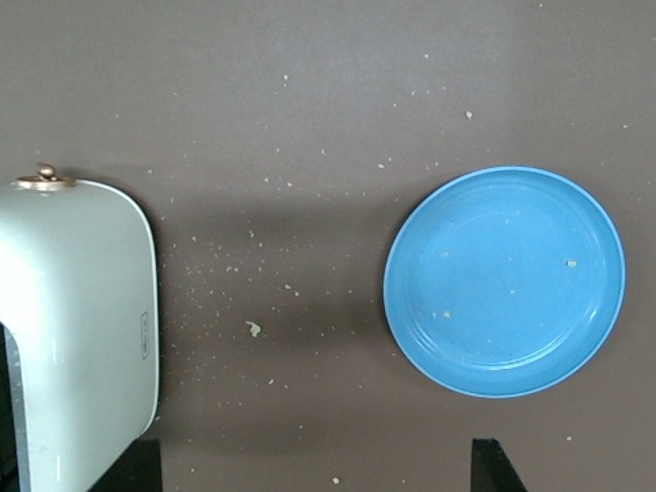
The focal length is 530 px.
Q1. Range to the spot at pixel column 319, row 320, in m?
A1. Approximately 0.458 m.

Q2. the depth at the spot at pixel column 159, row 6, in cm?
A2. Approximately 40.7 cm.

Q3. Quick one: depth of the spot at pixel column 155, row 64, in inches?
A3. 16.4 in.

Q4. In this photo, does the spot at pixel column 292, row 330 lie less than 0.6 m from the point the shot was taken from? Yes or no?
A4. Yes.

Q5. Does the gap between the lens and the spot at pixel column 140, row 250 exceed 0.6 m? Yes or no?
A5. No.

